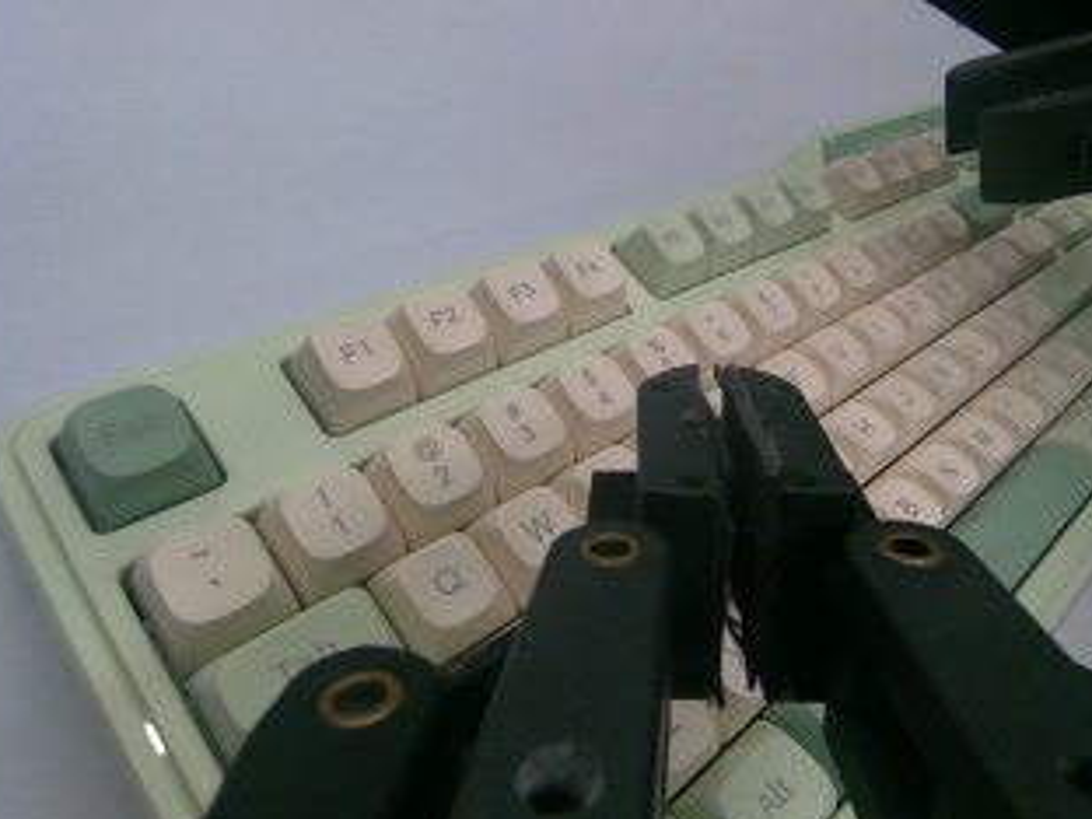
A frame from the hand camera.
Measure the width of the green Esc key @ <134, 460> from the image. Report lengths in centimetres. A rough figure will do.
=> That'd be about 2 cm.
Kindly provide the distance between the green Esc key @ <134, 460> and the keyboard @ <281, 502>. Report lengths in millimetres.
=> ~22 mm
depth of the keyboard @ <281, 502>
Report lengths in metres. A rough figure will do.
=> I'd estimate 0.12 m.
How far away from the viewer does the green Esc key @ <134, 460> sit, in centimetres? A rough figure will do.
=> It's about 11 cm away.
